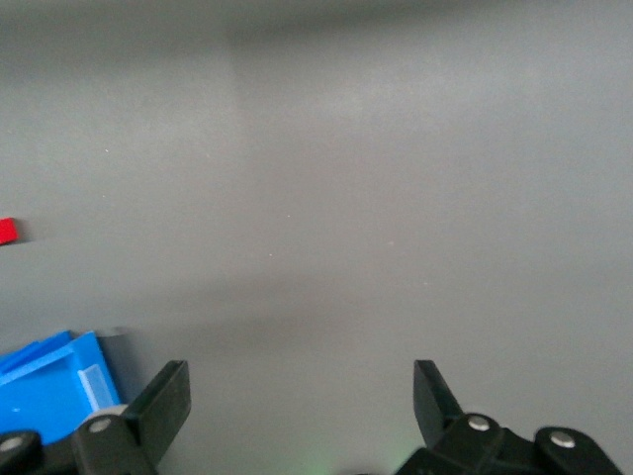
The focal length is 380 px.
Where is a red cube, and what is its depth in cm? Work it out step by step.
Pixel: (7, 230)
Opposite edges: (9, 218), (9, 242)
Apparent size = 242 - 218 = 24 px
Actual size ~ 3.9 cm
Depth = focal length * actual size / apparent size = 380 * 3.9 / 24 = 61.8 cm
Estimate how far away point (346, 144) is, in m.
0.565
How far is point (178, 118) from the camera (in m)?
0.561
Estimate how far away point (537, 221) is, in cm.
58.5
